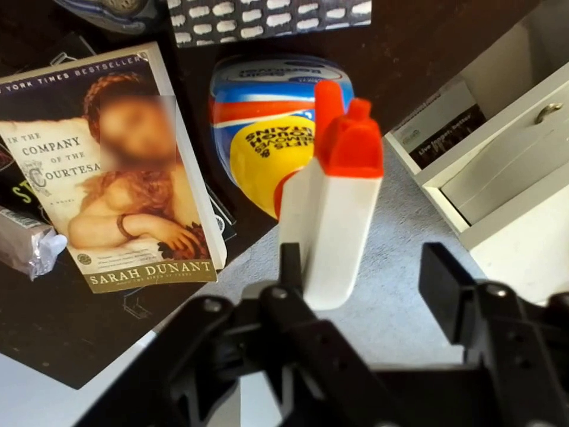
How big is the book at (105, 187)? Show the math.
Real span ≈ 20.6 cm
Edge pixels: (64, 63), (139, 286)
Apparent span = √((139 - 64)² + (286 - 63)²) = 235 px
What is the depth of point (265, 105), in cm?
26.0
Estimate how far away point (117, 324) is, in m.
0.508
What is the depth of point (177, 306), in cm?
50.5
